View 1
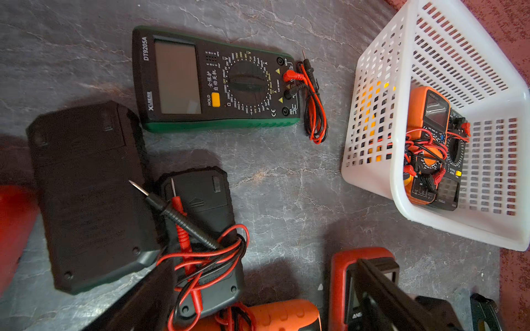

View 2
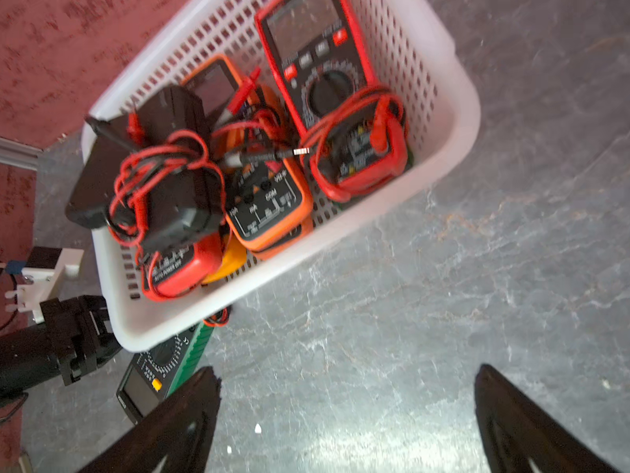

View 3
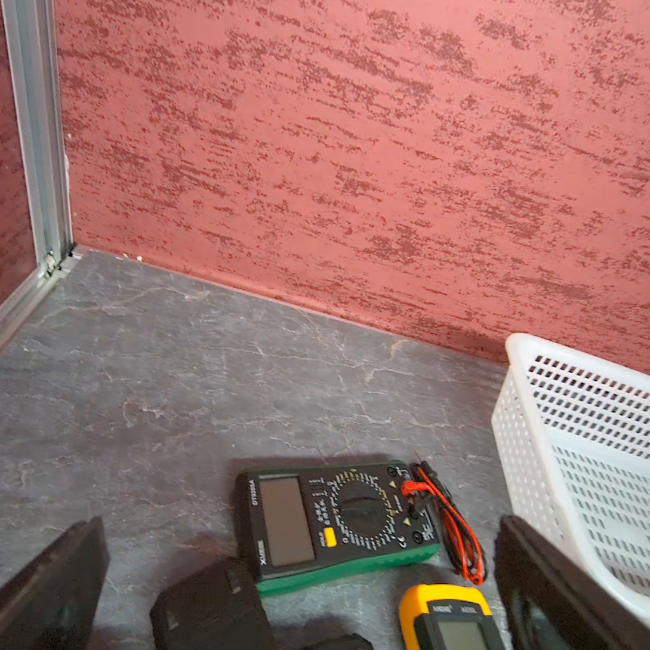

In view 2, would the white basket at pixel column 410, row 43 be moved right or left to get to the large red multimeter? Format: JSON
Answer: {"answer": "left"}
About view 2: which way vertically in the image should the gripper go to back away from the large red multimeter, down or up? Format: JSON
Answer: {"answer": "down"}
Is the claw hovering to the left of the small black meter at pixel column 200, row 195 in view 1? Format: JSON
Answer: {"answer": false}
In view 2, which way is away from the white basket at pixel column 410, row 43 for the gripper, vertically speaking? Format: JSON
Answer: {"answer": "down"}
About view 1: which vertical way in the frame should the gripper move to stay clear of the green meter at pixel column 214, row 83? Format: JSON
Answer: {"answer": "down"}
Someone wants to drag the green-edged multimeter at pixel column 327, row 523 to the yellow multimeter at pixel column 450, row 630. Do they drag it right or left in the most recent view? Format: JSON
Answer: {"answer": "right"}
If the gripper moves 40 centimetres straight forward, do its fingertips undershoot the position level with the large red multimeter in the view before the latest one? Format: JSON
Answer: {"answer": false}
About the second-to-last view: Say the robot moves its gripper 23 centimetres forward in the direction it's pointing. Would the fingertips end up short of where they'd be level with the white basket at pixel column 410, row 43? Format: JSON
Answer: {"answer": false}
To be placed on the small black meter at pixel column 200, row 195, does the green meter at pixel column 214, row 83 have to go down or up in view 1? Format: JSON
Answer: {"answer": "down"}
